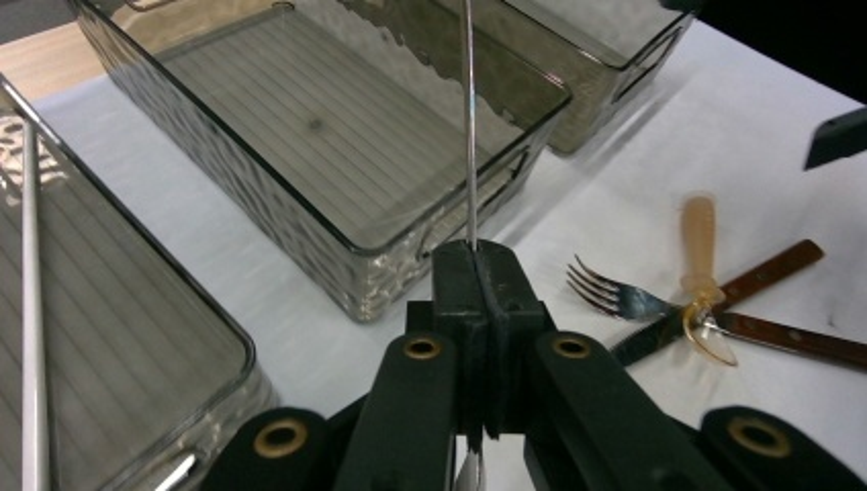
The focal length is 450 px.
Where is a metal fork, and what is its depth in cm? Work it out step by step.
Position in the image: (618, 299)
Endpoints: (567, 272), (657, 317)
Size in the image = √((657 − 567)² + (317 − 272)²) = 101 px
Physical size ≈ 5.7 cm
Distance from the camera = focal length × physical size / size in the image = 450 × 5.7 / 101 = 25.4 cm
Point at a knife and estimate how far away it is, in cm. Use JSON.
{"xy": [655, 336], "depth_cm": 24.6}
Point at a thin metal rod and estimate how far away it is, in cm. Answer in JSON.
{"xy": [33, 442], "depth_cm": 18.0}
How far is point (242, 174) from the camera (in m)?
0.216
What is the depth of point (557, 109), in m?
0.226
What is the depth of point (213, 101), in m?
0.295
